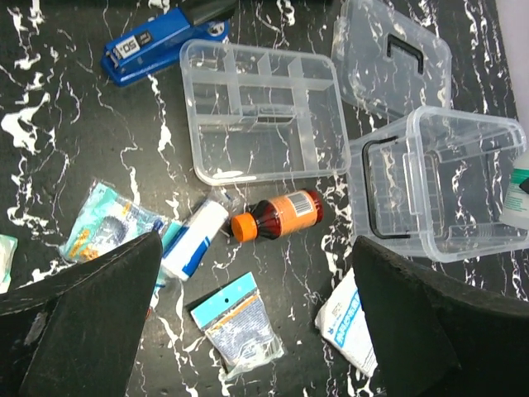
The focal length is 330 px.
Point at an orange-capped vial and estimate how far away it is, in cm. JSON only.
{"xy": [276, 217], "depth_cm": 33.5}
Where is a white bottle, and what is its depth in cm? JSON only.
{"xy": [515, 215], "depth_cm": 31.1}
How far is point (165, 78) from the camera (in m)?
0.347
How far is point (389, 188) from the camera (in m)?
0.357
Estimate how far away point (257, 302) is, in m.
0.357
